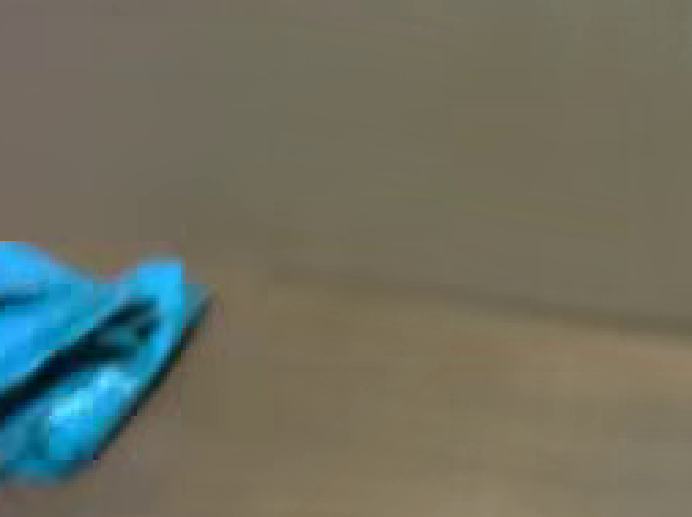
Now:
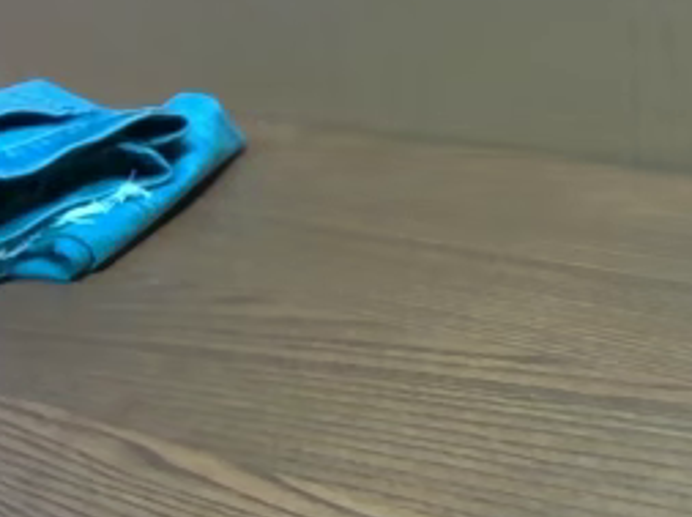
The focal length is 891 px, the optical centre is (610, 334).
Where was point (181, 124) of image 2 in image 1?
[153, 303]
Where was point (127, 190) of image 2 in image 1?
[108, 380]
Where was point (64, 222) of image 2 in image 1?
[53, 425]
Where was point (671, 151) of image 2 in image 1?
[607, 309]
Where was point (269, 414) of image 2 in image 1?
out of view
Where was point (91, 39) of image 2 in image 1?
[53, 187]
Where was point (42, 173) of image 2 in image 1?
[31, 375]
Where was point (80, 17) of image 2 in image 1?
[42, 168]
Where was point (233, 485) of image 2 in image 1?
out of view
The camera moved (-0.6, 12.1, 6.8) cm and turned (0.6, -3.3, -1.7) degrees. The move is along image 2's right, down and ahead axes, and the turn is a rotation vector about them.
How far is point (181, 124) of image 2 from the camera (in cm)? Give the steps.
Same point in image 1: (153, 303)
Lens distortion: small
Without the rotation = (153, 303) rotated by (-0.6, 3.3, 1.7) degrees = (217, 301)
Shift in y = 301 − 124 = 177 px
Pixels from centre = 301 − 334 = -33 px
Depth = (focal length × move down − pixels from centre × move ahead) ÷ shift = (891 × 12.1 − (-33) × 6.8) ÷ 177 = (10781.1 − (-224.4)) ÷ 177 = 11005.5 ÷ 177 = 62.2 cm
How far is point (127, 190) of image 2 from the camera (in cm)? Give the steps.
Same point in image 1: (108, 380)
Lens distortion: small
Without the rotation = (108, 380) rotated by (-0.6, 3.3, 1.7) degrees = (172, 374)
Shift in y = 374 − 190 = 184 px
Pixels from centre = 374 − 334 = 40 px
Depth = (focal length × move down − pixels from centre × move ahead) ÷ shift = (891 × 12.1 − 40 × 6.8) ÷ 184 = (10781.1 − 272) ÷ 184 = 10509.1 ÷ 184 = 57.1 cm
